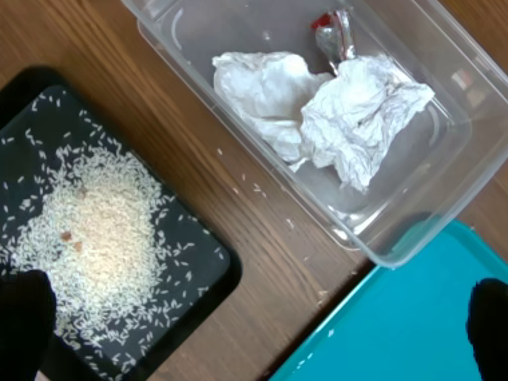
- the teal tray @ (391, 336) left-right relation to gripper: right
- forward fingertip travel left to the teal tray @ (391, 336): 0.23 meters
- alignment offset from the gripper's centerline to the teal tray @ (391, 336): 0.13 meters to the right and 0.29 meters down
